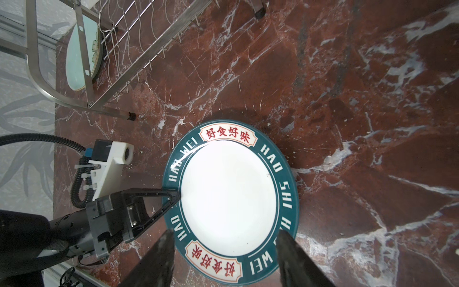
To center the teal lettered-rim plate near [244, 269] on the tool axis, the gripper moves 2.9 centimetres right and 13.7 centimetres down.
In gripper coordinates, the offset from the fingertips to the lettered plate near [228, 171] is 1.0 centimetres right, 5.0 centimetres down and 13.0 centimetres forward.
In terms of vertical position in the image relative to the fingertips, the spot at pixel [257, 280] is further down.
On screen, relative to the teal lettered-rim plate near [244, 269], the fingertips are higher.
